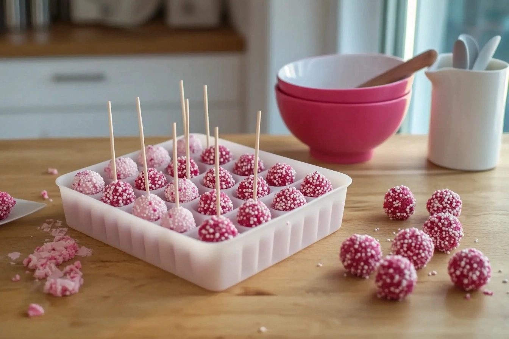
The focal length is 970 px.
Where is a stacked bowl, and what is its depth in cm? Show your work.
Location: (341, 104)
Edge pixels: (276, 99), (408, 109)
Span in the image = sqrt((408 - 276)^2 + (109 - 99)^2) = 132 px
Actual span ≈ 15.9 cm
Distance from the camera = focal length * actual span / span in the image = 970 * 15.9 / 132 = 116.8 cm
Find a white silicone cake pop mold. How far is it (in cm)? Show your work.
Location: (189, 245)
Edge pixels: (69, 225), (339, 223)
Span in the image = sqrt((339 - 69)^2 + (225 - 223)^2) = 270 px
Actual span ≈ 26.5 cm
Distance from the camera = focal length * actual span / span in the image = 970 * 26.5 / 270 = 95.2 cm
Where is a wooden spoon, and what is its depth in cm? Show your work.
Location: (403, 69)
Edge pixels: (357, 88), (437, 53)
Span in the image = sqrt((437 - 357)^2 + (88 - 53)^2) = 87 px
Actual span ≈ 10.5 cm
Distance from the camera = focal length * actual span / span in the image = 970 * 10.5 / 87 = 117.1 cm
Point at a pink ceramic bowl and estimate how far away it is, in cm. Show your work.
Location: (341, 78)
Edge pixels: (277, 78), (412, 79)
Span in the image = sqrt((412 - 277)^2 + (79 - 78)^2) = 135 px
Actual span ≈ 17.6 cm
Distance from the camera = focal length * actual span / span in the image = 970 * 17.6 / 135 = 126.5 cm
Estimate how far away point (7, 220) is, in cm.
101.7
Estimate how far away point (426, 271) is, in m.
0.940
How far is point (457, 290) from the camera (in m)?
0.908
